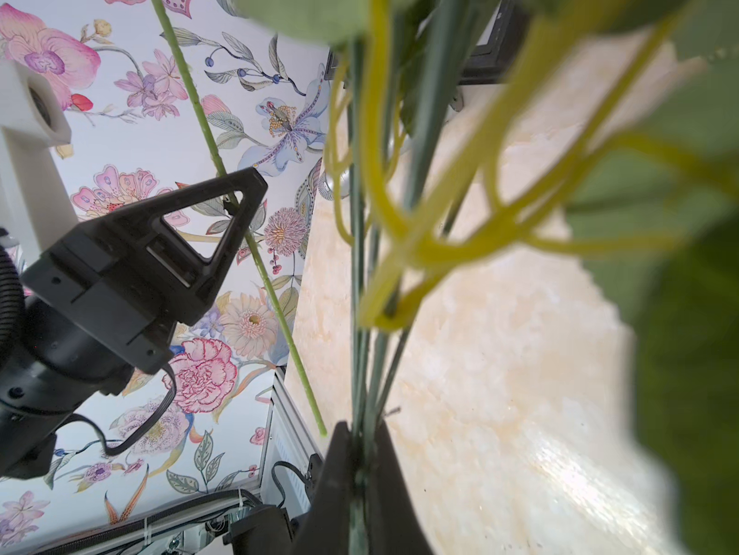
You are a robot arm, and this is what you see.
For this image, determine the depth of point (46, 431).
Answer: 14.8 cm
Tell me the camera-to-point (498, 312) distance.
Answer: 26.7 cm
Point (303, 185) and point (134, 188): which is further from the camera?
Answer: Point (303, 185)
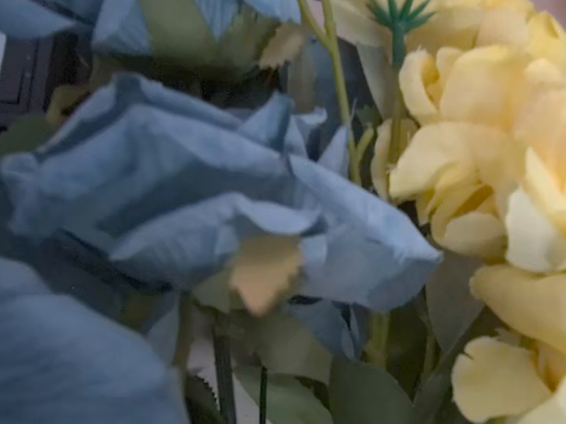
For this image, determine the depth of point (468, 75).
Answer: 10.6 cm
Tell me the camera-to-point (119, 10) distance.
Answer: 11.2 cm
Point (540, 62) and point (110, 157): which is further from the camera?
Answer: Point (540, 62)
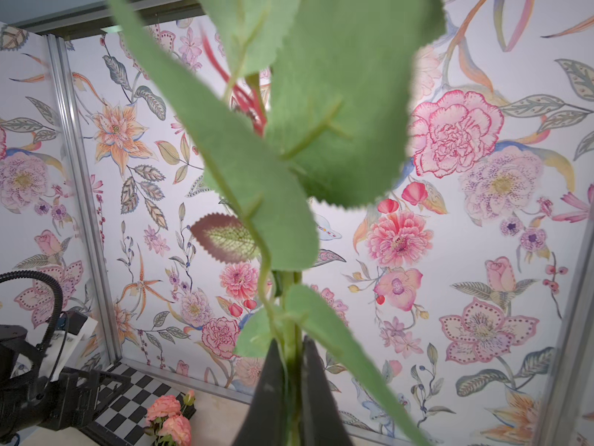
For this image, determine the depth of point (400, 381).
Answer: 62.2 cm
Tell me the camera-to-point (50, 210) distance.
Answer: 68.0 cm
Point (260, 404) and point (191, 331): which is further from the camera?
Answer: Point (191, 331)
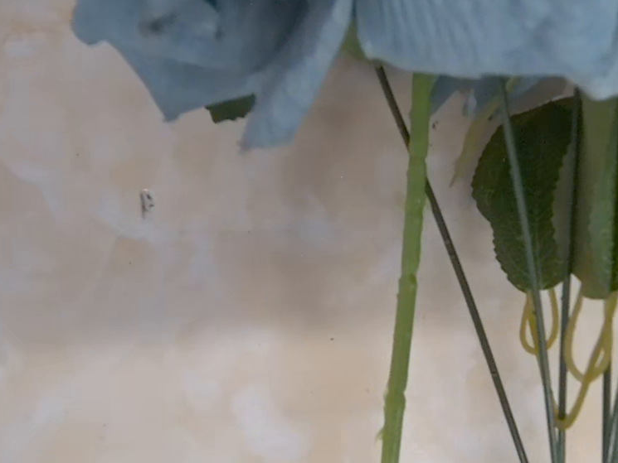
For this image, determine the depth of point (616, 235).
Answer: 10.5 cm
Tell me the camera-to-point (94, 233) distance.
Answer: 17.4 cm
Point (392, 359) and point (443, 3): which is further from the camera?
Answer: Point (392, 359)
